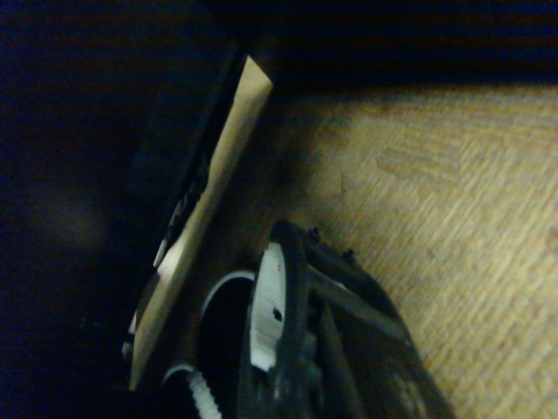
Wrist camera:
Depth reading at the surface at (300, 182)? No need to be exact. I'd say 14 centimetres.
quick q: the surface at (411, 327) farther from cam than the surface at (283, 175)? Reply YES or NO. NO
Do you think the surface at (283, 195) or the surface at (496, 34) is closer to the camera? That's the surface at (496, 34).
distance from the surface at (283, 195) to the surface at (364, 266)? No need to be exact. It's about 7 centimetres.
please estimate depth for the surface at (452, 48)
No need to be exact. Somewhere near 8 centimetres.
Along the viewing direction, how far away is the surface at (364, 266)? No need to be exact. Estimated at 8 centimetres.
